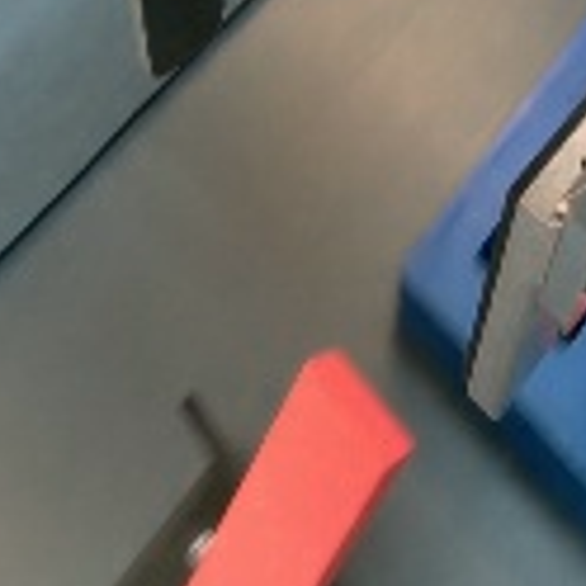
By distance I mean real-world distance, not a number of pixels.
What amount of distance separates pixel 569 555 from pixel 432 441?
73mm

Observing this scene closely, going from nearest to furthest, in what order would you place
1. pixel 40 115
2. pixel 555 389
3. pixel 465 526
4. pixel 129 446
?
pixel 555 389, pixel 465 526, pixel 129 446, pixel 40 115

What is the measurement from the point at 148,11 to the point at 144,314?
253mm

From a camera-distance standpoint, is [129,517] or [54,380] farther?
[54,380]

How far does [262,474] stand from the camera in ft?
0.878

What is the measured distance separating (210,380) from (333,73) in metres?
0.154

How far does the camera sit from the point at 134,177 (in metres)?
0.423

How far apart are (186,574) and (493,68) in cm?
26.7

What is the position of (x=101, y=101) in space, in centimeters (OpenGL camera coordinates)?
(-10.9, 8.1, -42.0)

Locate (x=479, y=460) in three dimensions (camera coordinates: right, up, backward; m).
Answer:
(0.090, -0.061, -0.356)

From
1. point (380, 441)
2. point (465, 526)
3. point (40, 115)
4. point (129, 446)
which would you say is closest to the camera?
point (380, 441)

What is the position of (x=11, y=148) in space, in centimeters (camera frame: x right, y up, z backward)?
(-15.4, 5.9, -40.3)

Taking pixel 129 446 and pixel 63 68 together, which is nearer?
pixel 129 446

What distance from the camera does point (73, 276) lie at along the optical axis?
407 mm

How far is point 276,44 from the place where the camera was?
0.442m

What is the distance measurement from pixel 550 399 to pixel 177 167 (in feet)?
0.737

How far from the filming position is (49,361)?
0.393m

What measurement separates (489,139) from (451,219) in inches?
3.36

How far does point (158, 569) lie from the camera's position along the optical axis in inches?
13.63

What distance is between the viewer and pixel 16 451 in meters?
0.378

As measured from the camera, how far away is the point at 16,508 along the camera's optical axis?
36.9cm

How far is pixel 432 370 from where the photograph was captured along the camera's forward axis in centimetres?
37.2
